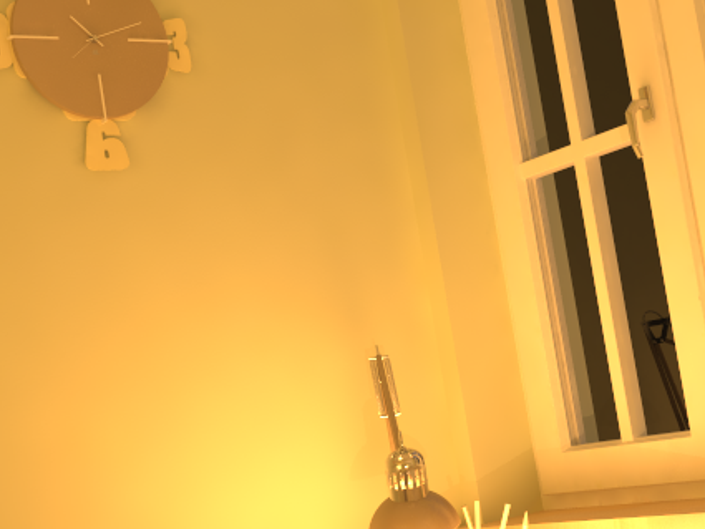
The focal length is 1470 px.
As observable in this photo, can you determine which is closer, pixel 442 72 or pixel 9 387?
pixel 9 387

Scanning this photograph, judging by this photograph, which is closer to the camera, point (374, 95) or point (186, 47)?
point (186, 47)

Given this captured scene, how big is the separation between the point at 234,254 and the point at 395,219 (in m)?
0.35

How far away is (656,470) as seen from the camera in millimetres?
2509

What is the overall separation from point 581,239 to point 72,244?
90 centimetres

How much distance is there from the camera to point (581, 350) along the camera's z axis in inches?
106

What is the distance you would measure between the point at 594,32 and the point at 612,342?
56cm

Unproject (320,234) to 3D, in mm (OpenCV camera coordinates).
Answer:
(-56, -54, 2722)

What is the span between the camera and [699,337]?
7.87 feet

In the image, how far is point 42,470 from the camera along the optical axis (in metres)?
2.37

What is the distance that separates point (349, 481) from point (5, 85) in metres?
0.89

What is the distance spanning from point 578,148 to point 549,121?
4.3 inches

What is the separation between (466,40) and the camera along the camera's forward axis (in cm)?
291

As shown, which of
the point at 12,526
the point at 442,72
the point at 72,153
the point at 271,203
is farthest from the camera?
the point at 442,72

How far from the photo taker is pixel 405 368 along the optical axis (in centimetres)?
276

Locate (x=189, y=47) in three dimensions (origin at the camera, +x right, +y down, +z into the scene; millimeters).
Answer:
(-282, -382, 2649)

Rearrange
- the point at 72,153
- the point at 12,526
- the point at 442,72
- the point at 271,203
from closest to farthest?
the point at 12,526, the point at 72,153, the point at 271,203, the point at 442,72

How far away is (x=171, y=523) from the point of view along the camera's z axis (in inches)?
97.2

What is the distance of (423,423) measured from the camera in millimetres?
2766

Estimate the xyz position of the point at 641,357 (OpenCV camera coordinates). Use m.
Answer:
(0.51, 0.16, 2.56)

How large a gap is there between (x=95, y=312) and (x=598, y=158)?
2.99ft

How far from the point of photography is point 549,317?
9.06 ft

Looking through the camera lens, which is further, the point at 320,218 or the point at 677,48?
the point at 320,218
